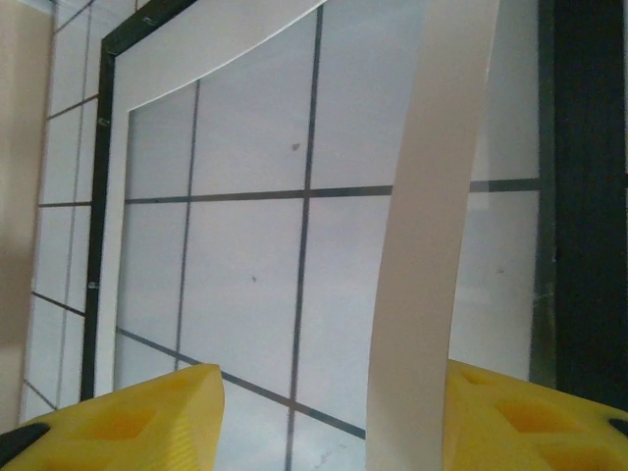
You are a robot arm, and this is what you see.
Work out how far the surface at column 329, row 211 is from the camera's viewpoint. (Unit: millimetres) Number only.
176
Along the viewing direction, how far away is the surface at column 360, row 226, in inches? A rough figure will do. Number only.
6
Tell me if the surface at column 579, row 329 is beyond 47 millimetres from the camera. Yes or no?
Yes
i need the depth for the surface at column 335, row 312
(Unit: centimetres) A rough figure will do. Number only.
17
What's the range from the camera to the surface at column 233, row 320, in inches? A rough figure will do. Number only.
8
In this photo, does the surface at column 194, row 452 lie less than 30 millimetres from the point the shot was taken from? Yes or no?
No
